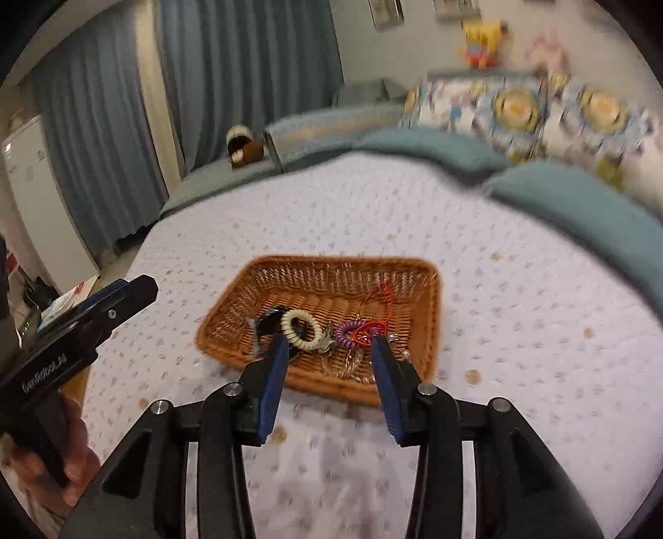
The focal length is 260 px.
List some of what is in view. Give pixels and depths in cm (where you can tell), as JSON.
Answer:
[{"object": "red cord", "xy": [373, 325]}, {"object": "purple coil", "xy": [347, 328], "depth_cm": 30.2}, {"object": "cream coil ring", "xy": [301, 330]}, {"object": "brown wicker basket", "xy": [257, 286], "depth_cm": 39.8}, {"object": "black band", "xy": [269, 321]}]

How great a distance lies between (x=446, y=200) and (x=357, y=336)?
47.0cm

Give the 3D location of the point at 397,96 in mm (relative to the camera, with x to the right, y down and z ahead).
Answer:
(432, -1153, 1301)

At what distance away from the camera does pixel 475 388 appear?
9.01 inches

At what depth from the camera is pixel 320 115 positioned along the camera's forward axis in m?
1.012

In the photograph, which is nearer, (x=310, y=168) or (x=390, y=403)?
(x=390, y=403)

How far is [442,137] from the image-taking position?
2.094 feet

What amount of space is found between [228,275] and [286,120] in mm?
896

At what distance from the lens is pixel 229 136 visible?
175.1cm

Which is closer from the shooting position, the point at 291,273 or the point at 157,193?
the point at 291,273

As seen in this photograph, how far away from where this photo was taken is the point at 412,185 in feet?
2.148

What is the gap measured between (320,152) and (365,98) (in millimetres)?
896

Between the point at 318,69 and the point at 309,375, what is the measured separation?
2.475 meters

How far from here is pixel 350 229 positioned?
21.51 inches

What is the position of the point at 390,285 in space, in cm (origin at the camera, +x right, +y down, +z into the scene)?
(8.1, 1.3, 33.8)

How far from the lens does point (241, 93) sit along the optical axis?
1.677 meters

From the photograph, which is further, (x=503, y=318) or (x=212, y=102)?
(x=212, y=102)

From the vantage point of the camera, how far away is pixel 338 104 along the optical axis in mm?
1837
